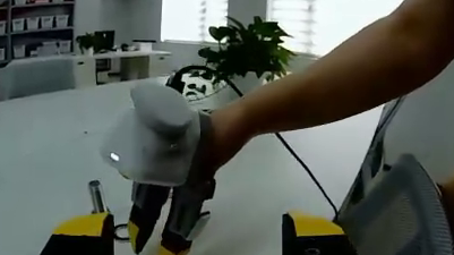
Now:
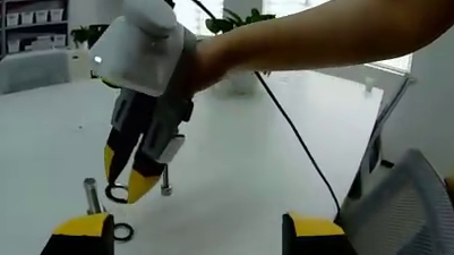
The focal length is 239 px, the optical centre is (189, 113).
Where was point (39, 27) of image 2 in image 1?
[44, 33]
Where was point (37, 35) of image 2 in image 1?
[43, 41]
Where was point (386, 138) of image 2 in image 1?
[387, 143]
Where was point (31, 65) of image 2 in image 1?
[36, 70]
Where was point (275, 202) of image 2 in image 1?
[274, 207]
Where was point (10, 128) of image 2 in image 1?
[16, 133]
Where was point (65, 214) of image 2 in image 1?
[67, 214]
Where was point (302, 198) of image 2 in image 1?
[301, 203]
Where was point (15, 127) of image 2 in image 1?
[21, 132]
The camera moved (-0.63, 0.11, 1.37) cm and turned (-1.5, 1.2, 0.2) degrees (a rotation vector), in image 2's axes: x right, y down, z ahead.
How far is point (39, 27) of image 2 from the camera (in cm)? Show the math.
Same point in image 1: (44, 33)
Lens distortion: too large to triangulate
Estimated depth ≈ 336.2 cm
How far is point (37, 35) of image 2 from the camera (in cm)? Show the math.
Same point in image 1: (43, 41)
Lens distortion: too large to triangulate
Estimated depth ≈ 338.2 cm
